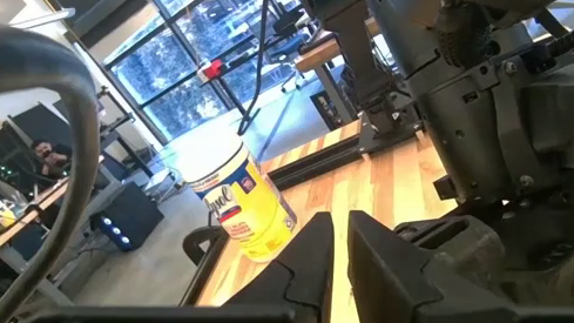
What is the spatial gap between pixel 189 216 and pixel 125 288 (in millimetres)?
820

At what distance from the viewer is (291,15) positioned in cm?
435.4

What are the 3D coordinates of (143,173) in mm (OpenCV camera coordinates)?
(-1849, 150, 5034)

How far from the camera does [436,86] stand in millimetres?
159

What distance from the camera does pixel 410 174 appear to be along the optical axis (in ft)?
1.95

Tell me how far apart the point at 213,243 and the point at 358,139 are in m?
0.36

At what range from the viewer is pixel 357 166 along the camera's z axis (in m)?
0.72

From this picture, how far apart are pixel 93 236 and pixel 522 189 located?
4.32m

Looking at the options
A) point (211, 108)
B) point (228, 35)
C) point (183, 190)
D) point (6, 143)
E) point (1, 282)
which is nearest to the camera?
point (1, 282)

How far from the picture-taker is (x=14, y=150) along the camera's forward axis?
365.3cm

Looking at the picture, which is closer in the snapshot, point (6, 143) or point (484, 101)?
point (484, 101)

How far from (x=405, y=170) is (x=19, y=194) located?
4018 mm

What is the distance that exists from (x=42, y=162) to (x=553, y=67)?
427.0cm

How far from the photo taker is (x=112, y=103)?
5.08m

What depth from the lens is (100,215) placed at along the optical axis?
354.5cm

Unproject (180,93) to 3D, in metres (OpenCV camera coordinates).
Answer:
(-1.489, -0.958, 5.403)

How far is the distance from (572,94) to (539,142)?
0.069ft

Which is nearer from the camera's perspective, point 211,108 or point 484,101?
point 484,101

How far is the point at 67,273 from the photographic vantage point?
3.58 meters

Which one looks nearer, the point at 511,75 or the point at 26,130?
the point at 511,75

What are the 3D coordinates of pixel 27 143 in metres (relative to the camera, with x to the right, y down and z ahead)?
(-2.438, -0.168, 3.685)

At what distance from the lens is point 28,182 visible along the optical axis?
3.68 meters

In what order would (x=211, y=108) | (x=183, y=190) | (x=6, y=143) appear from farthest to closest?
1. (x=211, y=108)
2. (x=183, y=190)
3. (x=6, y=143)
